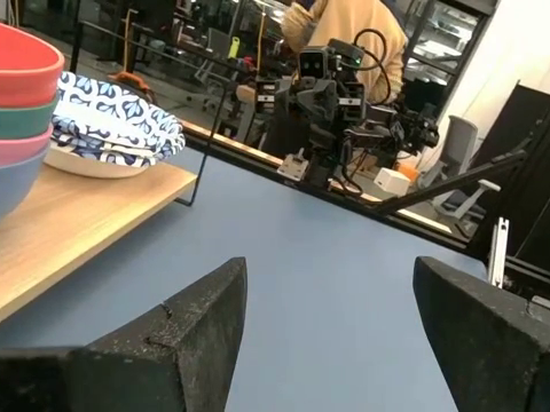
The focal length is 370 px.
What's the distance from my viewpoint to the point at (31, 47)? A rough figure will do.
27 centimetres

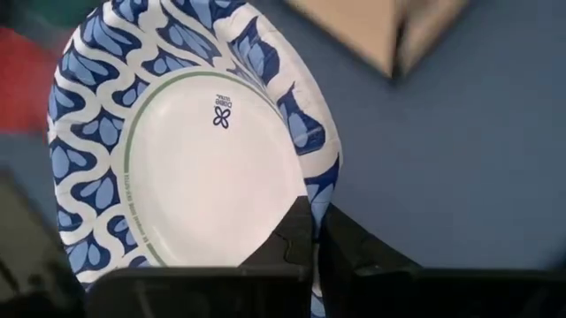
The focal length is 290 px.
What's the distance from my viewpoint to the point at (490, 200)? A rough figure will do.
30 centimetres

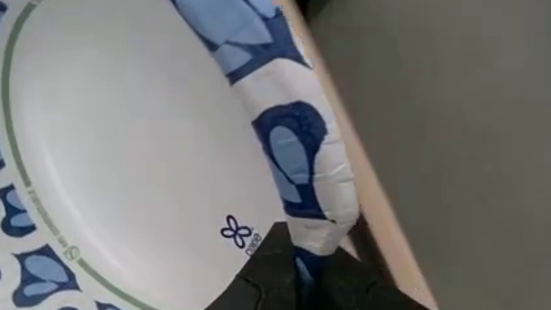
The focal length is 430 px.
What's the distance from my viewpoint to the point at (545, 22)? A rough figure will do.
129 centimetres

